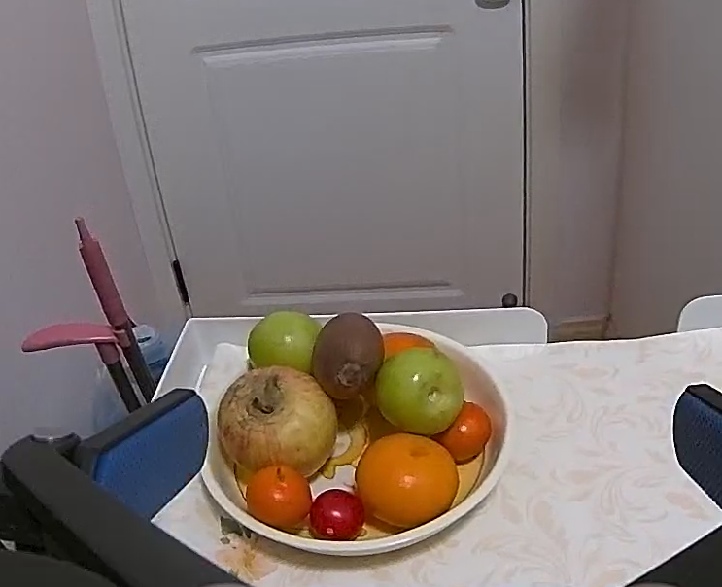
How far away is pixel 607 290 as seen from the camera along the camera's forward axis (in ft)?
5.02

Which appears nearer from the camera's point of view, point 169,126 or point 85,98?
point 85,98

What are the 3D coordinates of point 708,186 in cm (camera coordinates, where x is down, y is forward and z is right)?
(-13.7, 87.2, 45.8)

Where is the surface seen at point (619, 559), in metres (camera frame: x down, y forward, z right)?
(0.153, 0.372, 0.142)

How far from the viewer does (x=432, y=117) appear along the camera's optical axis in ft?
4.36

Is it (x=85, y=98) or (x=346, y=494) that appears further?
(x=85, y=98)

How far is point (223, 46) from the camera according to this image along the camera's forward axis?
128.2 cm

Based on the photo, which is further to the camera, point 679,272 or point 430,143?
point 430,143

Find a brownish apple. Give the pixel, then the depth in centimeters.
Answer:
(276,420), 41.4 centimeters

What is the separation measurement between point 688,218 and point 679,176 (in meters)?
0.07

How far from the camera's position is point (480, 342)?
532 millimetres

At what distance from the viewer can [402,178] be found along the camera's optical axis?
140.7 centimetres

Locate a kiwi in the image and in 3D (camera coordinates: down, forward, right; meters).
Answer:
(347, 354), at (0.036, 0.425, -0.008)

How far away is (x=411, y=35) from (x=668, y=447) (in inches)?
39.15

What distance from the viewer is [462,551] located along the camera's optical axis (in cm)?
39.5

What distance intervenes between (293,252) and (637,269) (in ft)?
2.30

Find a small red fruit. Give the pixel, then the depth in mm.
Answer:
(336, 512), 392 mm

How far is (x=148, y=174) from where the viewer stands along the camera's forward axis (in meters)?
1.44

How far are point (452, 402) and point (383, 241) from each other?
3.600 feet

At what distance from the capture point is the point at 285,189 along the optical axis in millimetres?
1444
